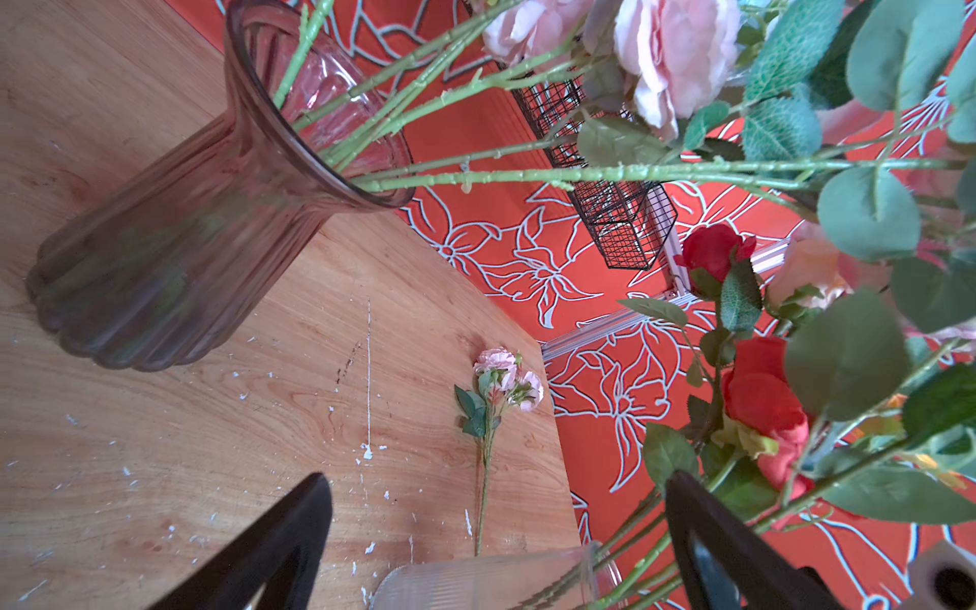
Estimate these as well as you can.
Q: How far do I need to slide sideways to line up with the smoky vase near x=184, y=248? Reply in plain English.
A: Lining my fingers up with the smoky vase near x=184, y=248 takes a sideways move of 156 mm to the left.
Q: Hand frame: the smoky vase near x=184, y=248's up/down offset from the tool axis? Reply in plain English.
A: In the eye-in-hand camera, the up/down gap between the gripper's aim and the smoky vase near x=184, y=248 is 29 mm up.
